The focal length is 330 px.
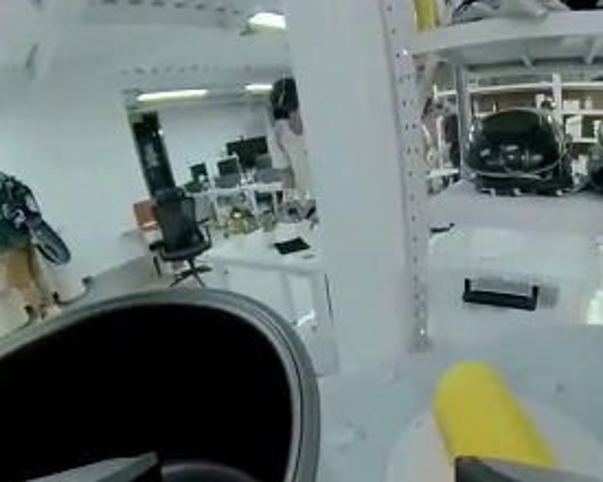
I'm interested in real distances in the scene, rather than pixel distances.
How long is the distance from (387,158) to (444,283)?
1.204 feet

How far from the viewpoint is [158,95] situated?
4840 mm

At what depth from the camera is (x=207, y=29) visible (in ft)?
11.468

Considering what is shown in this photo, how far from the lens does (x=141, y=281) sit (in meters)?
3.926

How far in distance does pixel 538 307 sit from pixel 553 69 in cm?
91.8

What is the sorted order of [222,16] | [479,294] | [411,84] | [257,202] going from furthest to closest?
[257,202] → [222,16] → [411,84] → [479,294]

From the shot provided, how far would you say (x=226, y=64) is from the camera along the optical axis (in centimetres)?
551.9

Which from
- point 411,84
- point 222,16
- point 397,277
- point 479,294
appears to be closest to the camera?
point 479,294

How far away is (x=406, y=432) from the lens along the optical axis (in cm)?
21.2

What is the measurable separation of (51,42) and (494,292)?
3.756m

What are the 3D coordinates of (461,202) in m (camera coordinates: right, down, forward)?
(0.455, -0.120, 0.905)

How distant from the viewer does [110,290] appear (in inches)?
139.00

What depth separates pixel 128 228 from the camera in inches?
158.65

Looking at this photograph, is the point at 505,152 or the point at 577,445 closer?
the point at 577,445

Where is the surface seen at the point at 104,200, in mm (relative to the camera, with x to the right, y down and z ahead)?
(-2423, -567, 3782)

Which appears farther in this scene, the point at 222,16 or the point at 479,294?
the point at 222,16

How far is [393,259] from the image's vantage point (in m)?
0.951

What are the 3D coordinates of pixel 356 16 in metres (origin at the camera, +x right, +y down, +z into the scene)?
(0.131, -0.553, 0.754)

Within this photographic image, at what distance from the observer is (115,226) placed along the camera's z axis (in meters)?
3.902

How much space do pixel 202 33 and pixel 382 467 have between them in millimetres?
4568

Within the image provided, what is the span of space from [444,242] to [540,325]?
0.390 m

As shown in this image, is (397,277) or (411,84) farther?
(397,277)

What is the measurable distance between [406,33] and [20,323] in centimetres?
379.2
